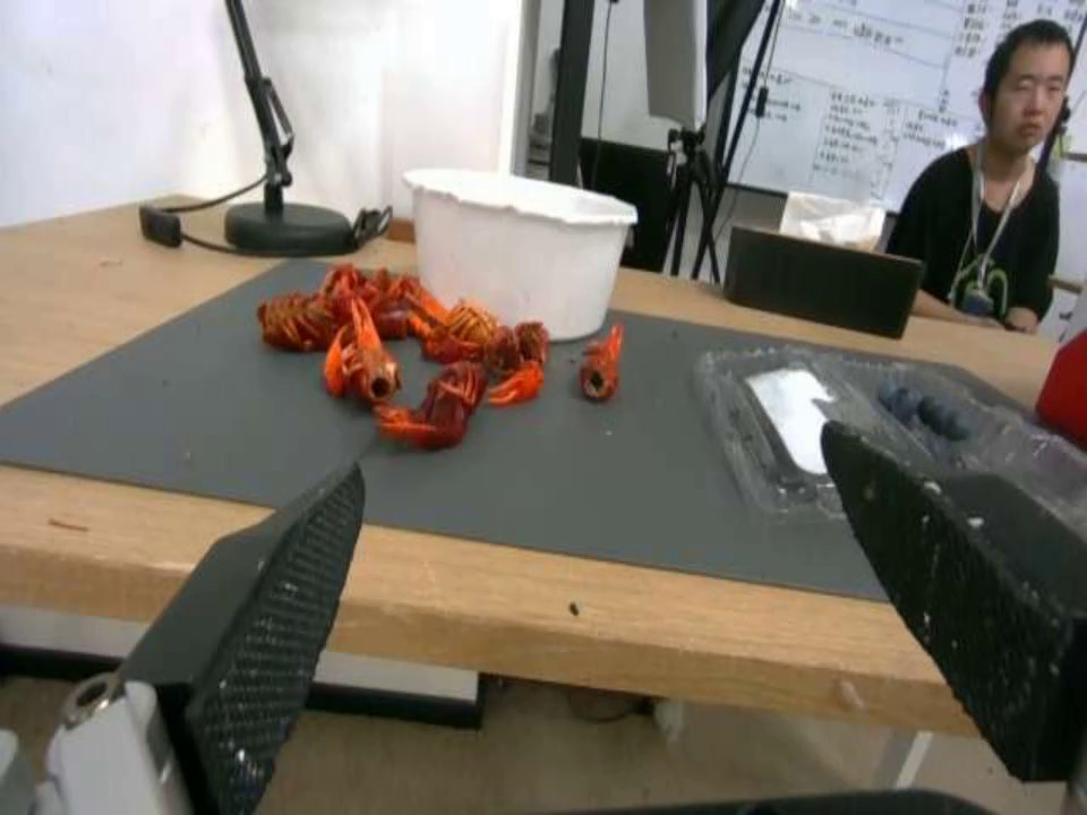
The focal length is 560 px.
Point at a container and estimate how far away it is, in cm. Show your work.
Position in the image: (522, 247)
Edges: (413, 214), (614, 278)
Size in pixels = sqrt((614 - 413)**2 + (278 - 214)**2) = 211 px
Real size ~ 18.5 cm
Depth = focal length * real size / size in pixels = 560 * 18.5 / 211 = 49.1 cm
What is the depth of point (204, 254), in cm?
58.8
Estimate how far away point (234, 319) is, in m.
0.441
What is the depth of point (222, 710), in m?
0.071
